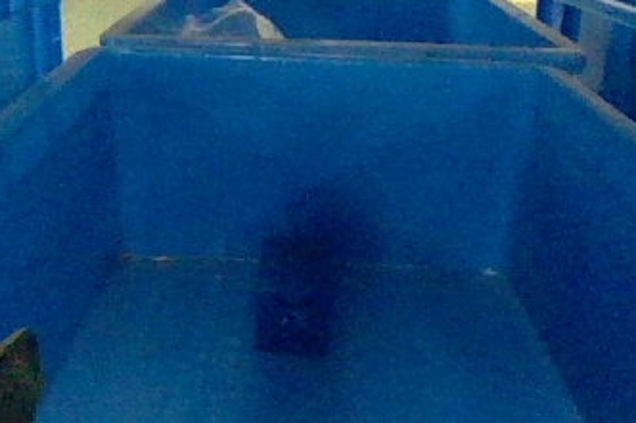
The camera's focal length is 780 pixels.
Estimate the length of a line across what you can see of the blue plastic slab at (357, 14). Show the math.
Actual span ≈ 34.3 cm
Endpoints: (144, 4), (540, 24)
Span in the image = √((540 − 144)² + (24 − 4)²) = 397 px
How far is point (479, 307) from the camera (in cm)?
51.5
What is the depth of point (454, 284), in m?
0.541
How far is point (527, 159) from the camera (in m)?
0.515
